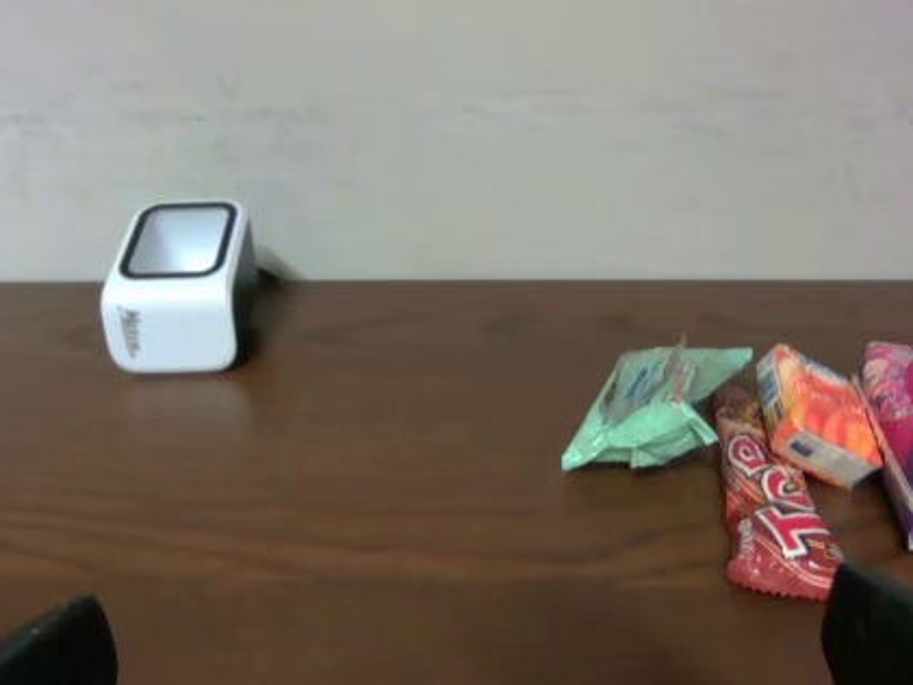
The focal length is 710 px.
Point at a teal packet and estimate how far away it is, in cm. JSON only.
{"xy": [643, 423], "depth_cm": 36.8}
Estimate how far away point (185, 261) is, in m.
0.48
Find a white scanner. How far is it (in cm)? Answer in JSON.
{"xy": [181, 282], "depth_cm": 46.1}
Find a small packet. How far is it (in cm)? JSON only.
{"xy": [812, 404], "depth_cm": 36.7}
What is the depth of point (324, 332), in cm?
53.7
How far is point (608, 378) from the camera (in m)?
0.47
